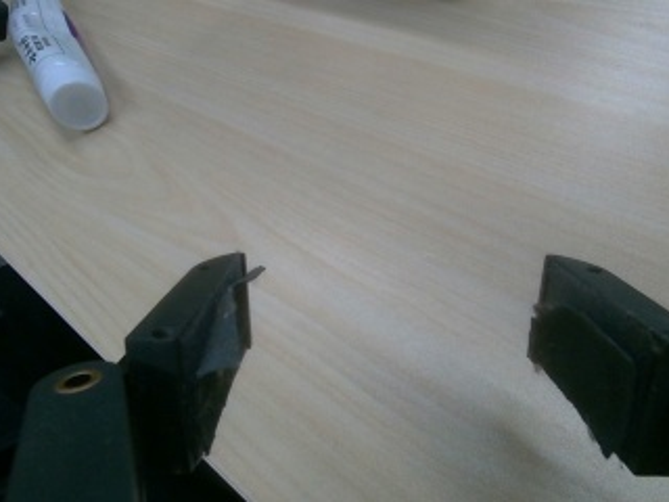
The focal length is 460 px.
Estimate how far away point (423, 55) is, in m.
0.226
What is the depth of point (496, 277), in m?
0.152
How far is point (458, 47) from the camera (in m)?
0.225
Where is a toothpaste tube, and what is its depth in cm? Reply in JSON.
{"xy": [42, 28], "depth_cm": 25.7}
